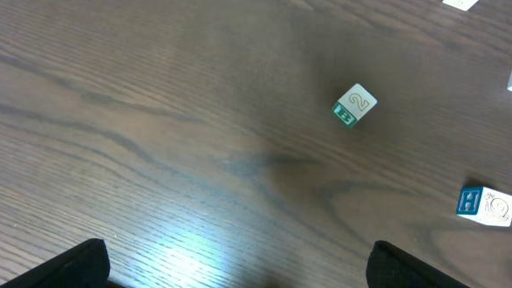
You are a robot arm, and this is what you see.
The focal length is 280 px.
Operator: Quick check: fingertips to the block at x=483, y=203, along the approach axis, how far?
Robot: Approximately 151 millimetres.
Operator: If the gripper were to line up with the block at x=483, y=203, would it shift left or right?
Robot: Right.
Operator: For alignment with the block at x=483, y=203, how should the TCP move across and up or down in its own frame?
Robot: Right by 240 millimetres; down by 89 millimetres.
